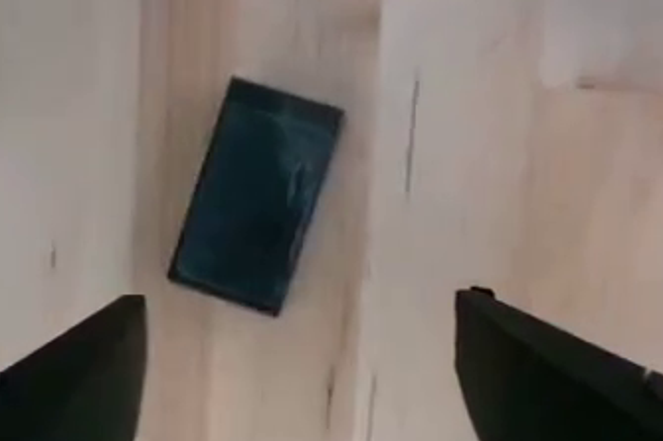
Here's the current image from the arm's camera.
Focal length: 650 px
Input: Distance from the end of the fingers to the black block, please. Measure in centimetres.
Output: 7.6 cm
